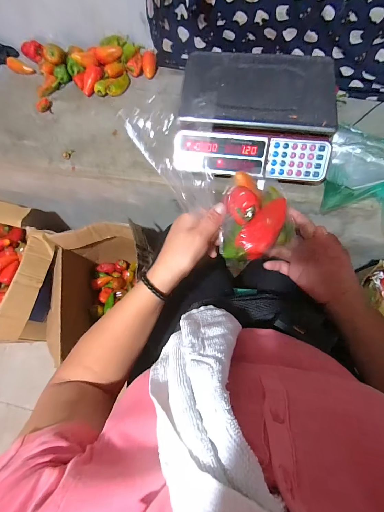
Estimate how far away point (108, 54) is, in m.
0.716
